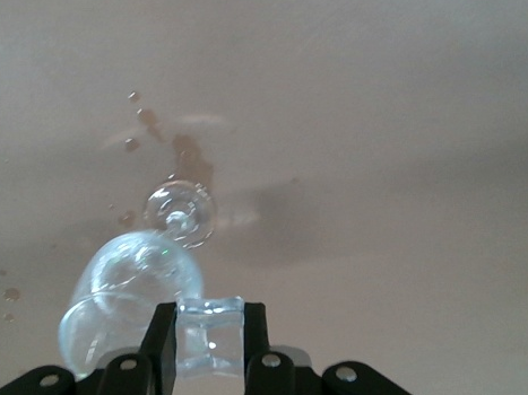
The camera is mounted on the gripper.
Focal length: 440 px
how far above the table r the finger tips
25.1 centimeters.
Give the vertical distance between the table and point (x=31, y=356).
0.0 centimeters.
